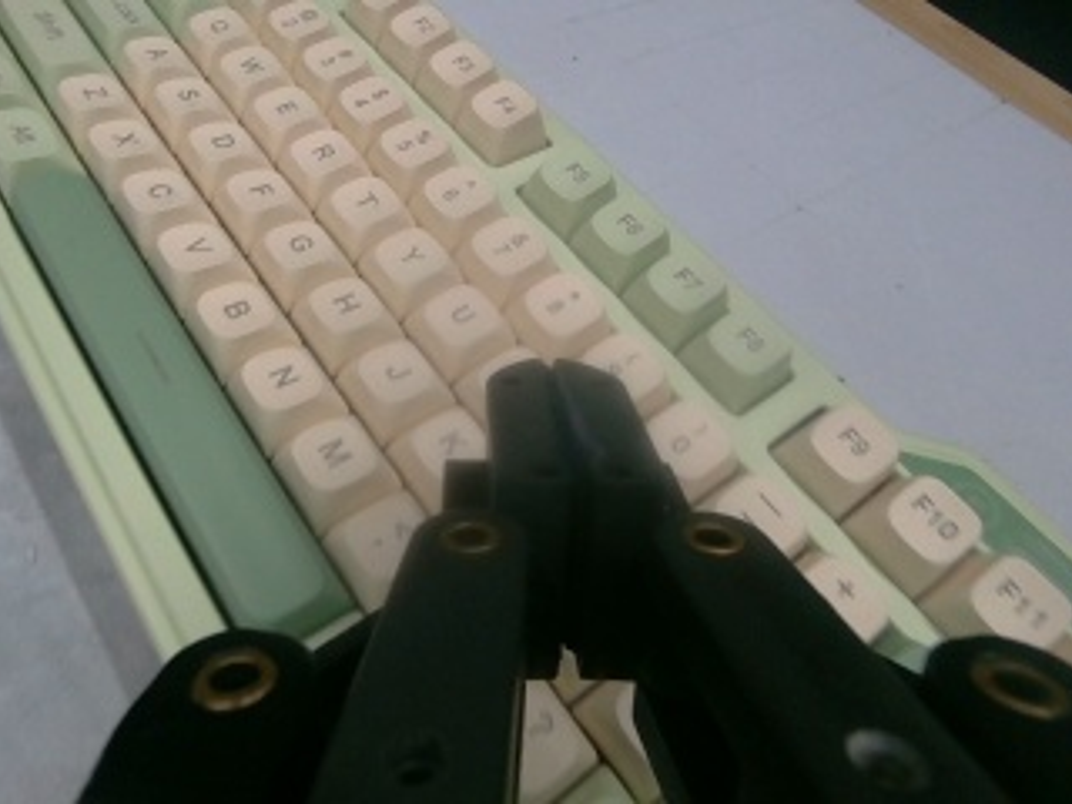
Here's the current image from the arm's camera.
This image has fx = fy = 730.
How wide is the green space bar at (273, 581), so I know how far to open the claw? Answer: About 1.8 cm
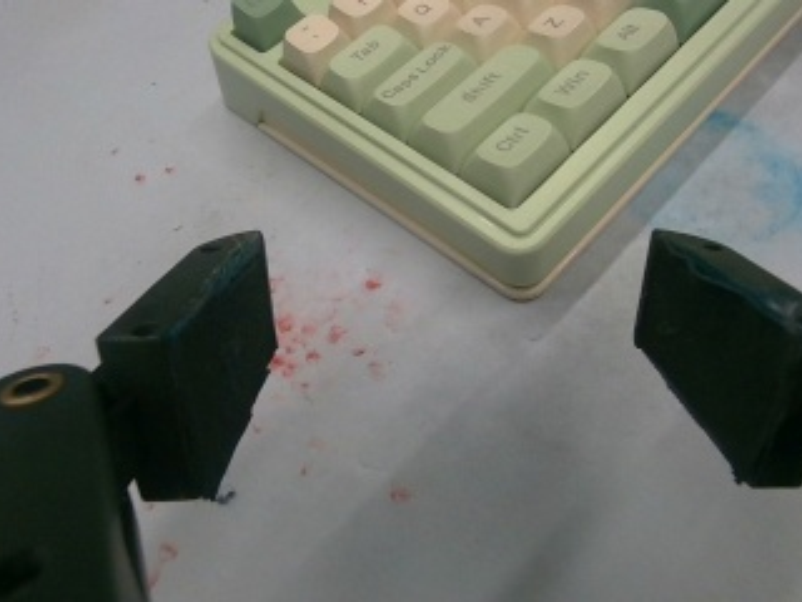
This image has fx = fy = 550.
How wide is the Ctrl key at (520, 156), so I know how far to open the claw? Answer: About 2.2 cm
